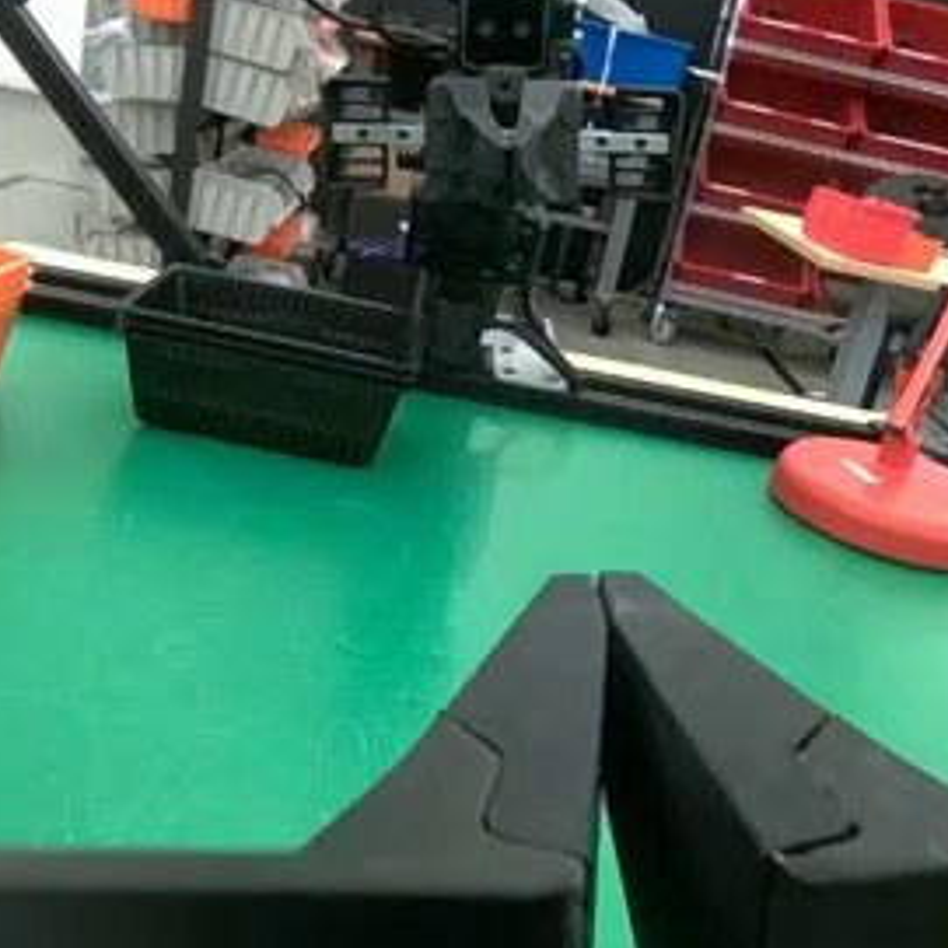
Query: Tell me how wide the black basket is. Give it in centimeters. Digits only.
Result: 13.7
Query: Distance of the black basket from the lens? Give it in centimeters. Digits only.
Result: 56.2
